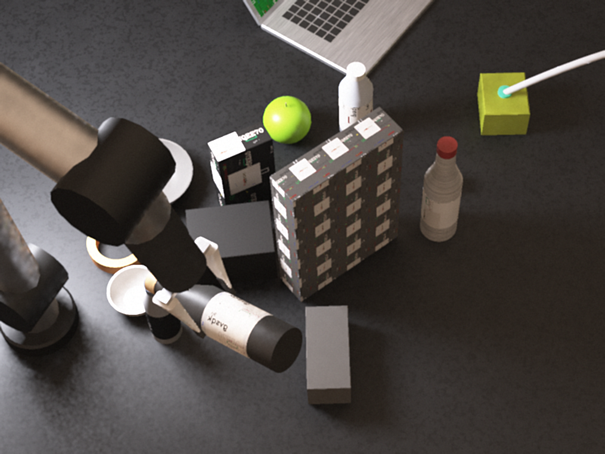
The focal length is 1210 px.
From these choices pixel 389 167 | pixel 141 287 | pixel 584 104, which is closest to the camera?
pixel 389 167

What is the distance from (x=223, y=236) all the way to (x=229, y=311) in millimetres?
422

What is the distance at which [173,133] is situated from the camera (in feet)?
6.935

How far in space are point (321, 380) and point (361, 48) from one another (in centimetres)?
67.9

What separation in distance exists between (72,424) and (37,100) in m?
0.709

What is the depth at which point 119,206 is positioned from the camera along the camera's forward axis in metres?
1.238

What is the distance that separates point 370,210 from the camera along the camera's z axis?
1.852 meters

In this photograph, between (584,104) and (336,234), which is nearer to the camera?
(336,234)

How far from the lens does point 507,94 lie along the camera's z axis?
2.048 m

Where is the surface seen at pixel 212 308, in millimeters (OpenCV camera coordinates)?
(-111, 101, 1498)

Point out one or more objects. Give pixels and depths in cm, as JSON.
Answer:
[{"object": "bottle", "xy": [239, 325], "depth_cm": 147.3}]

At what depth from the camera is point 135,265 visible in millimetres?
1935

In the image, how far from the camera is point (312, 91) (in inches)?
84.71

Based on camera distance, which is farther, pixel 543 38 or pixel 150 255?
pixel 543 38

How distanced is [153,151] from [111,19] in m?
1.057

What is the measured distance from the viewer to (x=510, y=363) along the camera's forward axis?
6.099 feet

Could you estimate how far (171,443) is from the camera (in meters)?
1.811

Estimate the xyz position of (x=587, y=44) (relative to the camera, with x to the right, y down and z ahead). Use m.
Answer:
(0.517, -0.331, 2.185)
